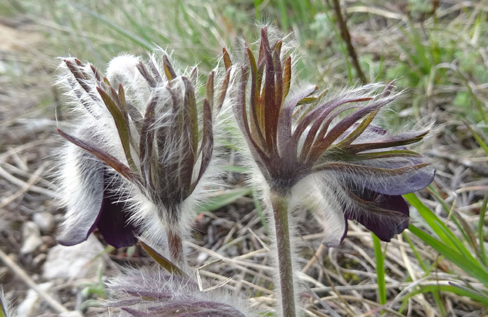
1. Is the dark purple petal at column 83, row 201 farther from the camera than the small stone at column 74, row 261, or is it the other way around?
Looking at the dark purple petal at column 83, row 201 and the small stone at column 74, row 261, the one further back is the small stone.
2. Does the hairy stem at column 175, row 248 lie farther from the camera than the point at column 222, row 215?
no
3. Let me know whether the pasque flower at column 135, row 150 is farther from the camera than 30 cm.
no
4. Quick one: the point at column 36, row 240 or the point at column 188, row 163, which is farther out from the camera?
Of the point at column 188, row 163 and the point at column 36, row 240, the one sitting further away is the point at column 36, row 240.
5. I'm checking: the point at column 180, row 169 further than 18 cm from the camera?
no
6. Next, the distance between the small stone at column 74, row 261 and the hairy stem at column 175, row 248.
The hairy stem at column 175, row 248 lies at a distance from the small stone at column 74, row 261 of about 8 cm.
